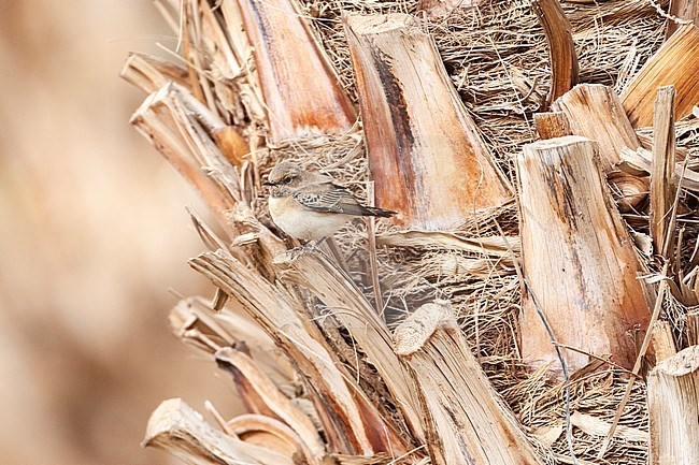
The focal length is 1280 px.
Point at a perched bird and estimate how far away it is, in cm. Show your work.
Position in the image: (312, 203)
Edges: (262, 183), (394, 214)
Apparent size = √((394 - 262)² + (214 - 183)²) = 136 px
True size ≈ 14.0 cm
Distance from the camera = focal length · true size / apparent size = 1280 · 14.0 / 136 = 131.8 cm
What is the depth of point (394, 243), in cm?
131.1
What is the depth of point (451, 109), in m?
1.313
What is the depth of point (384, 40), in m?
1.314
